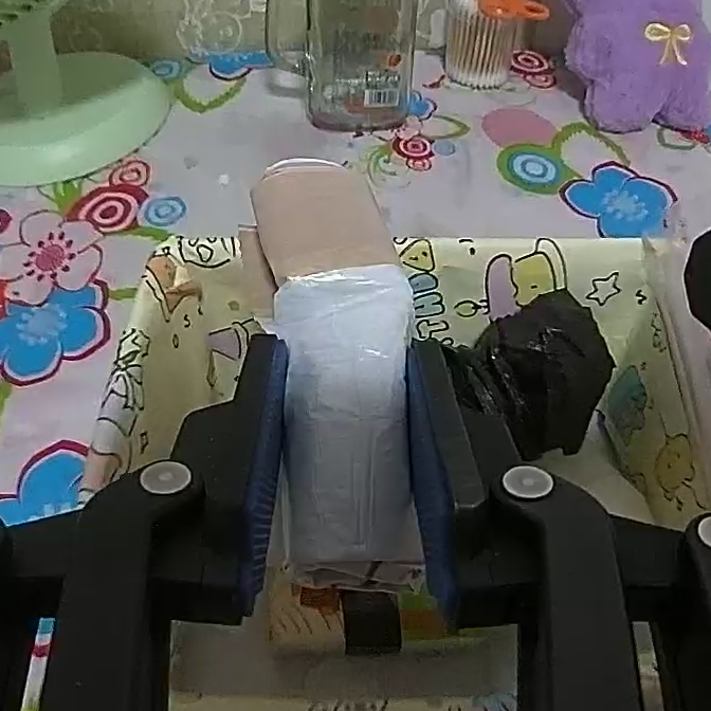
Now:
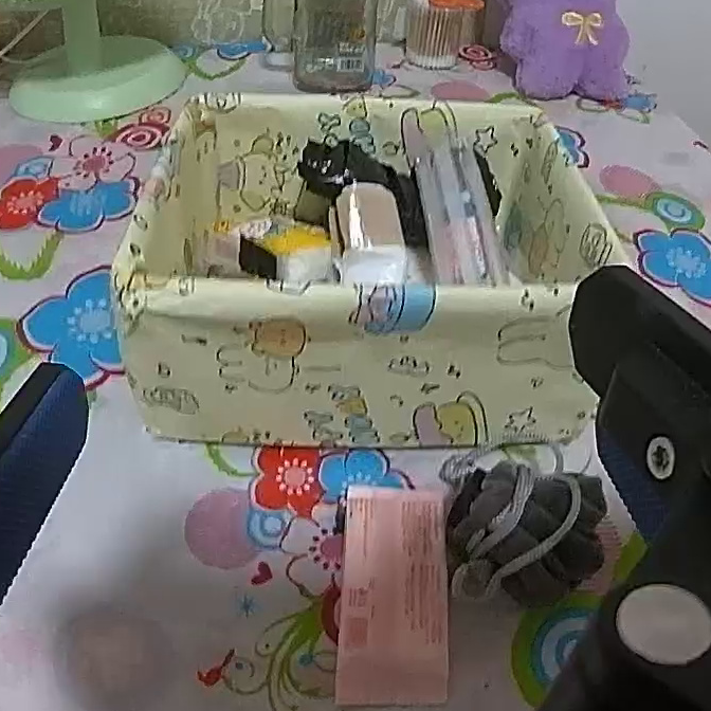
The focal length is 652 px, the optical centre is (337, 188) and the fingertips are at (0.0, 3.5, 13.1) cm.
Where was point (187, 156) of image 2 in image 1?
[159, 343]
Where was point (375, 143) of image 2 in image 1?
[444, 302]
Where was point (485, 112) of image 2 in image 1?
[603, 252]
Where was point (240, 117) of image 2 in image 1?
[235, 277]
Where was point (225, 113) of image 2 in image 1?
[213, 269]
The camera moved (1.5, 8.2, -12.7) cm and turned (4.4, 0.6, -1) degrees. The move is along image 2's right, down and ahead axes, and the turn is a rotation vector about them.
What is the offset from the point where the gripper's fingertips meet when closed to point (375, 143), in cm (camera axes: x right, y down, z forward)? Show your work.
Same point in image 1: (444, 302)
Lens distortion: small
Without the rotation = (444, 302) rotated by (-4.4, -0.6, 1) degrees = (436, 356)
Shift in y = 356 - 143 = 213 px
Pixels from centre = 356 - 188 = 168 px
Depth = (focal length · move down - pixels from centre · move ahead) / shift = (652 · 8.2 - 168 · (-12.7)) / 213 = (5346.4 - (-2133.6)) / 213 = 7480 / 213 = 35.1 cm
Right of the camera = (x - centre x) · depth / focal length = (375 - 337) · 35.1 / 652 = 2.0 cm
Down from the camera = (y - centre y) · depth / focal length = (143 - 188) · 35.1 / 652 = -2.4 cm
Offset = (right, down, depth) - fingertips = (2.0, -2.4, 35.1) - (0.0, 3.5, 13.1) = (2.0, -5.9, 22.0) cm
Between the fingers? no
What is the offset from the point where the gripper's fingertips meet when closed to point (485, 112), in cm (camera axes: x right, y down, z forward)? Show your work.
Same point in image 1: (603, 252)
Lens distortion: significant, but it mostly cancels in the depth
Without the rotation = (603, 252) rotated by (-4.4, -0.6, 1) degrees = (596, 307)
Shift in y = 307 - 112 = 195 px
Pixels from centre = 307 - 188 = 119 px
Depth = (focal length · move down - pixels from centre · move ahead) / shift = (652 · 8.2 - 119 · (-12.7)) / 195 = (5346.4 - (-1511.3)) / 195 = 6857.7 / 195 = 35.2 cm
Right of the camera = (x - centre x) · depth / focal length = (485 - 337) · 35.2 / 652 = 8.0 cm
Down from the camera = (y - centre y) · depth / focal length = (112 - 188) · 35.2 / 652 = -4.1 cm
Offset = (right, down, depth) - fingertips = (8.0, -4.1, 35.2) - (0.0, 3.5, 13.1) = (8.0, -7.6, 22.1) cm
Between the fingers? no
